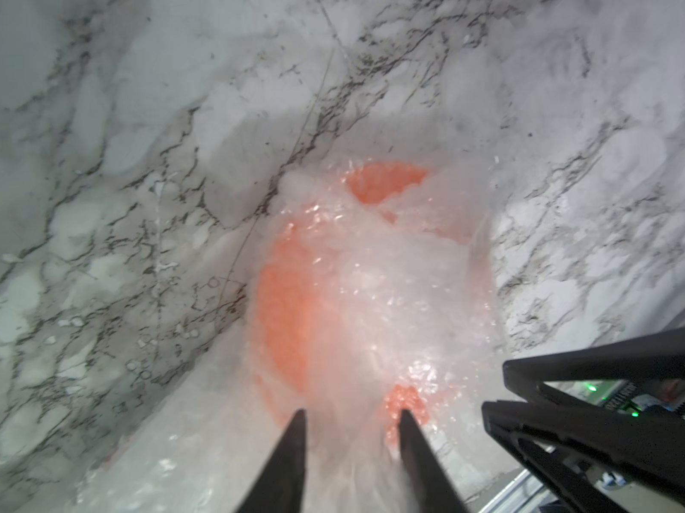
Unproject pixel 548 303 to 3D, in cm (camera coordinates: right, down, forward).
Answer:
(16.2, 3.5, 22.2)

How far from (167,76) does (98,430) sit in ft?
0.564

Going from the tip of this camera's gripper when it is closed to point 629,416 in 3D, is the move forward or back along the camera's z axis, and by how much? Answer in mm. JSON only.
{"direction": "back", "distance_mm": 23}

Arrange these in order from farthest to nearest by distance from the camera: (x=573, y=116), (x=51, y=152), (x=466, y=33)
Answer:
(x=573, y=116), (x=466, y=33), (x=51, y=152)

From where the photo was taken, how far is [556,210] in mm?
203

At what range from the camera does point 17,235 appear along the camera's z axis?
12.6 centimetres

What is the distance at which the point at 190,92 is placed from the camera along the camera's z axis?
13.1 cm

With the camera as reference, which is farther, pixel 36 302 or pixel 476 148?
pixel 476 148

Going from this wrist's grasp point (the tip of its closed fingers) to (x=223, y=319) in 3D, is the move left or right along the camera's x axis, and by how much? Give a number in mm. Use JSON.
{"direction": "left", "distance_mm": 67}

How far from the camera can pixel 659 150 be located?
8.56 inches

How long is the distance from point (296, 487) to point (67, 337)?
138 millimetres

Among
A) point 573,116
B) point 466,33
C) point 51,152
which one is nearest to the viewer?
point 51,152

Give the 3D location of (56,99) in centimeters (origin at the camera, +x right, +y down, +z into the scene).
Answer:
(-11.6, -6.0, 12.0)

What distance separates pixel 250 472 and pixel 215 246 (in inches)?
5.19

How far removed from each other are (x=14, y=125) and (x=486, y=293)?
0.852 feet

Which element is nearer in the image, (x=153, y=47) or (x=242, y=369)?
(x=153, y=47)

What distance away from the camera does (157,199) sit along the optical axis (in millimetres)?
137

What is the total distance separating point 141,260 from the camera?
5.57 inches

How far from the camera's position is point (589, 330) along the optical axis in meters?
0.244

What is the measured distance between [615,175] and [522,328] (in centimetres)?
12.6

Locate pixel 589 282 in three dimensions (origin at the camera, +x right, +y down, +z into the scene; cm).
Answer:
(20.0, 2.0, 23.0)

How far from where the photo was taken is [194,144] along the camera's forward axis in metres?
0.136

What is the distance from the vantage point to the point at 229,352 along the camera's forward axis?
163 mm

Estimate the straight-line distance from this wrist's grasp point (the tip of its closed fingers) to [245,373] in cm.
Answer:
8.9

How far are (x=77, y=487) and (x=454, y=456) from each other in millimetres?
251

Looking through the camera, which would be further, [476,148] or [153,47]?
[476,148]

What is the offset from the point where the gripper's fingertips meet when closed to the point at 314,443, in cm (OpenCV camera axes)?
(-1.5, 3.7, 5.0)
